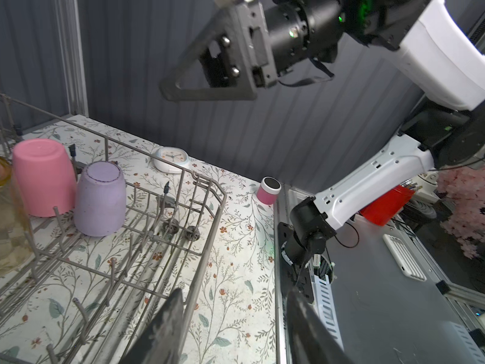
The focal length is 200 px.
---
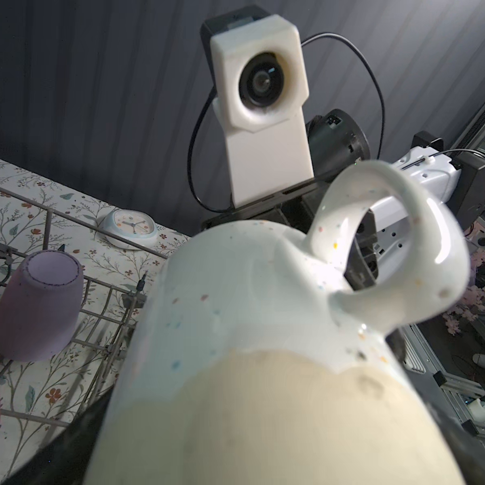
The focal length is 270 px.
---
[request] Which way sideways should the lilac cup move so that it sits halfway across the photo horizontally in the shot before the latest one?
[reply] right
